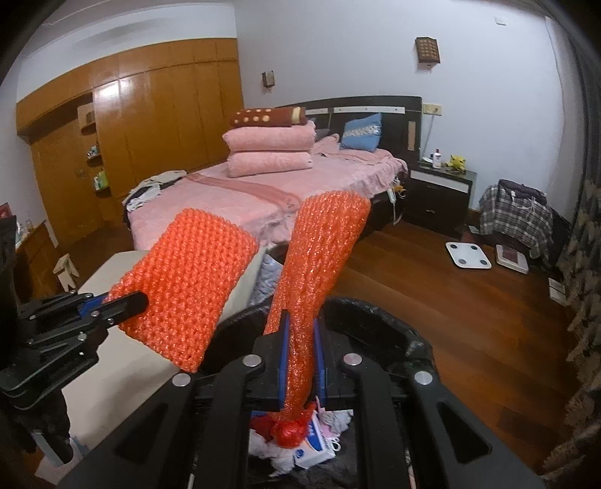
Q: What is the direct line distance between the spot at pixel (348,369) and the pink bed at pixel (263,195), in centimeters?
A: around 109.4 cm
Q: what depth is the pink bed at pixel (263,195) at
I need it in centimeters.
A: around 109.5 cm
Q: I want to know how far the spot at pixel (366,91) is from the camera. I need it in centimeters.
A: around 173.4 cm
Q: Check whether the distance from the camera to the spot at pixel (219,114) exceeds 190 cm. (yes/no)
A: yes
